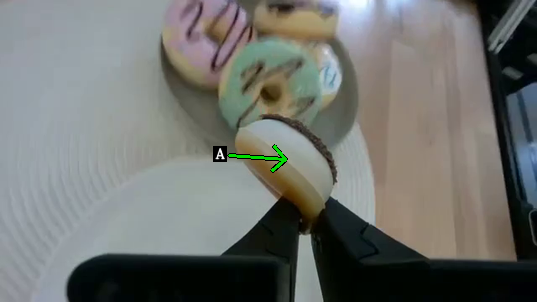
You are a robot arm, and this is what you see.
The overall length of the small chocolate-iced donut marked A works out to 3.9 centimeters.
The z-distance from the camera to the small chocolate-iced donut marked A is 9.3 centimeters.
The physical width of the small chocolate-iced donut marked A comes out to 2.2 centimeters.
